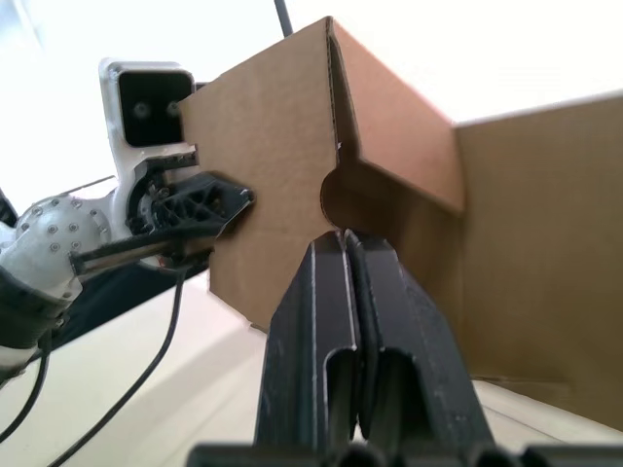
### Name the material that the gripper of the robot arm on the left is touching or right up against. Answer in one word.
Cardboard

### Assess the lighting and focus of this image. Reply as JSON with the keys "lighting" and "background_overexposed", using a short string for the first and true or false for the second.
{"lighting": "bright", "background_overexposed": true}

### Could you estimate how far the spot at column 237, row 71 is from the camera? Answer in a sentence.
It's about 12.9 cm away.

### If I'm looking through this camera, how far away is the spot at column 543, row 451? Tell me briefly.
5.9 cm from the camera.

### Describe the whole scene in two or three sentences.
A black two-fingered gripper points toward brown cardboard with folded panels, standing on a pale surface. On the left, a white and grey robot arm with a black gripper is up against the cardboard, and dark cables hang below it. The background is bright and mostly white.

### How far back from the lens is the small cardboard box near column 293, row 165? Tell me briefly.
Looks like 11.1 cm.

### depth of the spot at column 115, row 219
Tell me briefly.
Looks like 21.5 cm.

